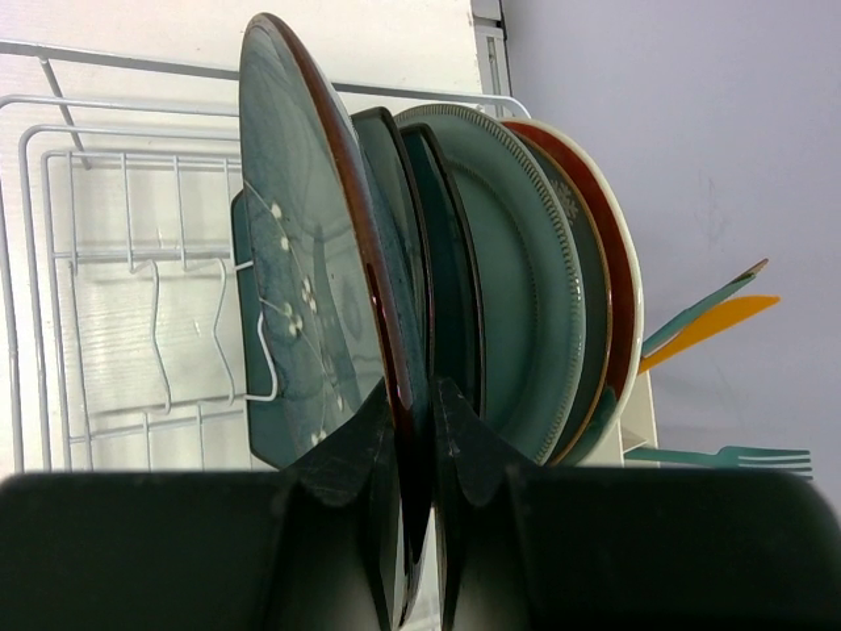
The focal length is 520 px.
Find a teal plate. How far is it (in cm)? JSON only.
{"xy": [530, 270], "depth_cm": 23.1}
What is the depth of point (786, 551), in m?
0.03
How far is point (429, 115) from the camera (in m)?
0.26
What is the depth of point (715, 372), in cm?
36.6
